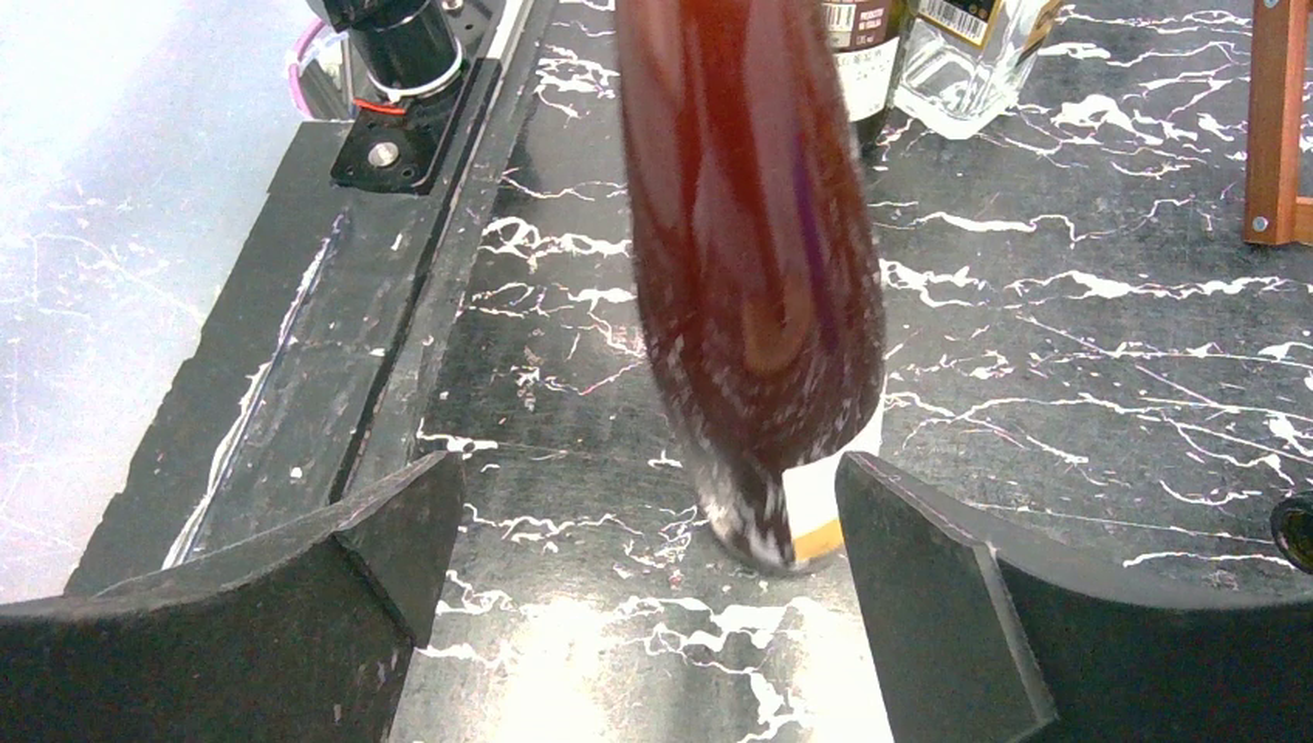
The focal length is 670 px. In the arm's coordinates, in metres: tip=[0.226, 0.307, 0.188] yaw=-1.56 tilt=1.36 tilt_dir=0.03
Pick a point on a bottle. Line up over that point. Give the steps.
Bottle: at (708, 123)
Spot straight below the gripper: (680, 598)
Offset right in the picture ≈ 0.017 m
Offset up in the picture ≈ 0.063 m
Picture right, in the arm's axes = (cos(yaw), sin(yaw)) = (cos(-1.56), sin(-1.56)) = (0.011, -1.000)
Picture up, in the arm's axes = (-sin(yaw), cos(yaw)) = (1.000, 0.011)
Move = offset right · picture right + offset up · picture up = 0.017 · (0.011, -1.000) + 0.063 · (1.000, 0.011) = (0.063, -0.016) m
Goal = tip + move = (0.226, 0.307) + (0.063, -0.016) = (0.289, 0.291) m
Distance to move = √(0.063² + (-0.016)²) = 0.065 m
Already lined up (within 0.02 m)? 0.065 ≥ 0.02, so no
